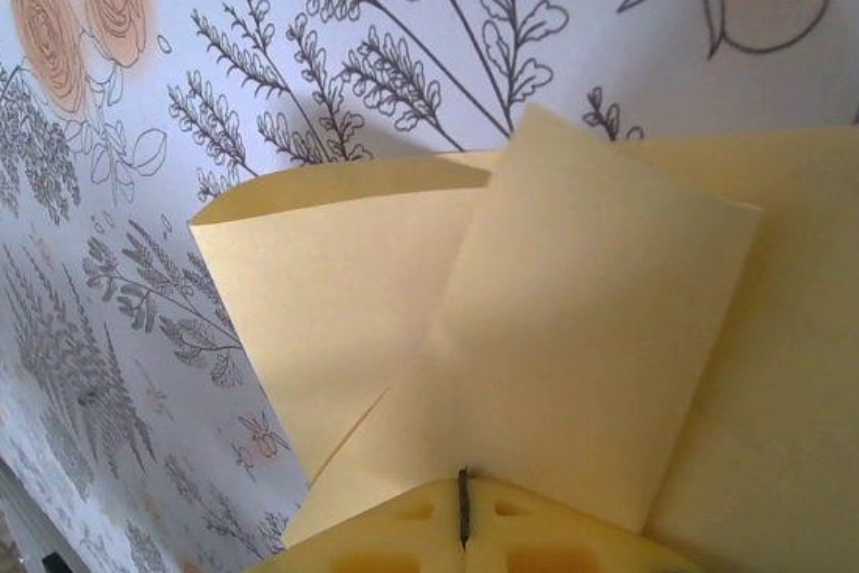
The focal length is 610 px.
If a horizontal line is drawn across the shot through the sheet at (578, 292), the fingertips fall below it.
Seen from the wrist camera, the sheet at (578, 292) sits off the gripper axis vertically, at 4.3 centimetres up.
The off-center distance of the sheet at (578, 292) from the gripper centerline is 1.2 centimetres to the right.
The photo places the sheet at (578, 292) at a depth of 6.5 centimetres.
